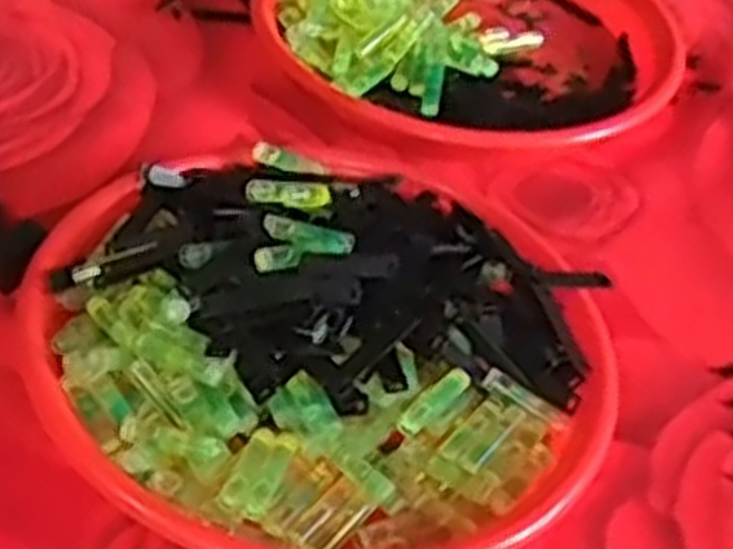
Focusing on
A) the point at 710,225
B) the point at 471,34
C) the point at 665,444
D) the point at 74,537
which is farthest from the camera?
the point at 471,34

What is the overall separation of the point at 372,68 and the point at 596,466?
0.29 meters

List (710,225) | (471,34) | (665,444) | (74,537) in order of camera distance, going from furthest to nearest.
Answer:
(471,34) > (710,225) > (665,444) > (74,537)

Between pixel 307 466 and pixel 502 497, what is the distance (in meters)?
0.08

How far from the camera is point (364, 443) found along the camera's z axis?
0.50m

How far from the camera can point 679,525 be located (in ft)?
1.71

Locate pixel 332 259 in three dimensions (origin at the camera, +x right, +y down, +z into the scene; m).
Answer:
(-0.015, -0.006, 0.518)

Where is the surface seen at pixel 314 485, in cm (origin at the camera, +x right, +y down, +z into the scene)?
(-2.2, 8.6, 49.6)

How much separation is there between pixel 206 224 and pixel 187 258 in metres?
0.03

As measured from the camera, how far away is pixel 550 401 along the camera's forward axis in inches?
20.74

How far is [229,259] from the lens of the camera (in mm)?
510

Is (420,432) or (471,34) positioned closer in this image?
(420,432)

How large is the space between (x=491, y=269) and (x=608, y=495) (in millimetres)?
117

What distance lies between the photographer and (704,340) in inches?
23.71

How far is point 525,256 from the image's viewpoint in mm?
579

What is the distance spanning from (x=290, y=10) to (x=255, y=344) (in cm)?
31.6

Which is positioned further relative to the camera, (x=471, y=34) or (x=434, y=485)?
(x=471, y=34)

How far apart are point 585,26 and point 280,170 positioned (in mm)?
280

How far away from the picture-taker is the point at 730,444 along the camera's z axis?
555 millimetres

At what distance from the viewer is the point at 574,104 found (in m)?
0.73

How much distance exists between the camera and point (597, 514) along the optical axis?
0.51 meters

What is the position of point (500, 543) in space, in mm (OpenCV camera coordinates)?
(52, 106, 483)
